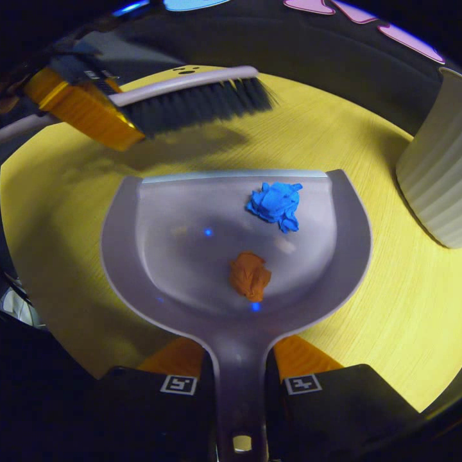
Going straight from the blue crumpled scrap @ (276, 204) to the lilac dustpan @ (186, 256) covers 85 millimeters.
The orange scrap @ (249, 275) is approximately 33 millimeters in width.
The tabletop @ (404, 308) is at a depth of 133 millimeters.
